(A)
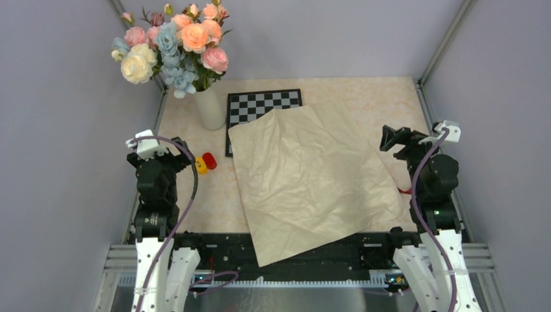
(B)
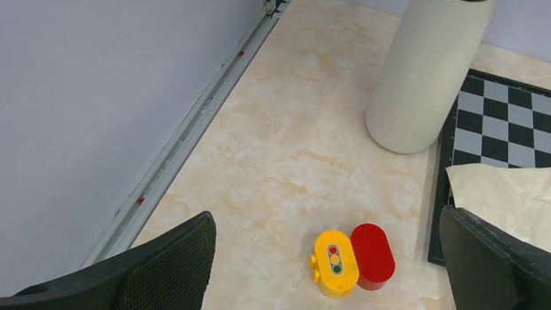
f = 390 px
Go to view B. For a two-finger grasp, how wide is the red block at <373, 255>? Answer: About 3.8 centimeters.
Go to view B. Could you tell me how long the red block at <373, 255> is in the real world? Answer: About 6.6 centimeters.
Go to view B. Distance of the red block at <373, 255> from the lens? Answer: About 39.1 centimeters.
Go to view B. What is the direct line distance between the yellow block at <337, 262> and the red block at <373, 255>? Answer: About 3.8 centimeters.
